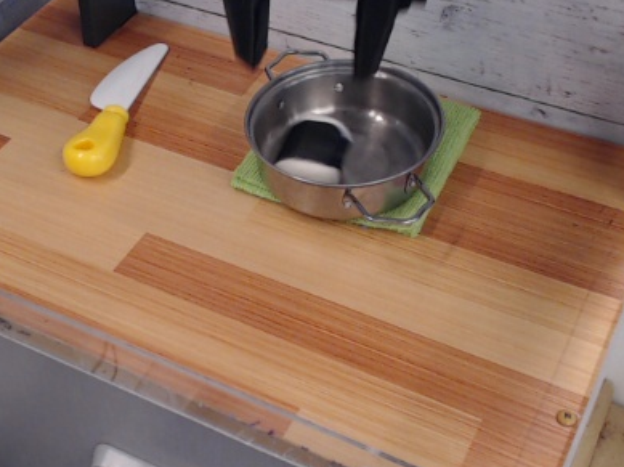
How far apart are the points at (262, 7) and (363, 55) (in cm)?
5.5
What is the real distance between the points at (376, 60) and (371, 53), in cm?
0.4
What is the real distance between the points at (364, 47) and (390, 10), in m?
0.022
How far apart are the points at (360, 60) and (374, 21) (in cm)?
2.1
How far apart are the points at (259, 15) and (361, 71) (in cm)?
5.5
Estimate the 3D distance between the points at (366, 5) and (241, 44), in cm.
6.2
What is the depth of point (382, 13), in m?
0.424
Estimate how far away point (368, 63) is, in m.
0.443
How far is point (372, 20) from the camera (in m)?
0.427
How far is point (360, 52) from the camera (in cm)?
44.0
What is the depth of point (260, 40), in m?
0.469
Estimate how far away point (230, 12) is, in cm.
44.0
